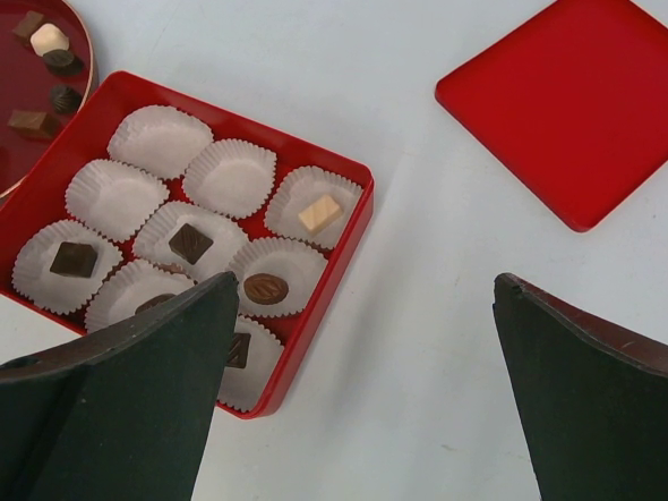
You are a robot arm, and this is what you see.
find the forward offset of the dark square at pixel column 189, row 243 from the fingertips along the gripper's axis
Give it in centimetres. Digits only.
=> 14.5
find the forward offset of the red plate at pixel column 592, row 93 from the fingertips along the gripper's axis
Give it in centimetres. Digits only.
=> 30.3
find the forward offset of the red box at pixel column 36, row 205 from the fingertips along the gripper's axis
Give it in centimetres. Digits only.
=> 15.9
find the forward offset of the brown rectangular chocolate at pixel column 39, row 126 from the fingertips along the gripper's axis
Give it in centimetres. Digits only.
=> 25.1
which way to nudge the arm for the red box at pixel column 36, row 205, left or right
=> left
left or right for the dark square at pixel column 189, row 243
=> left
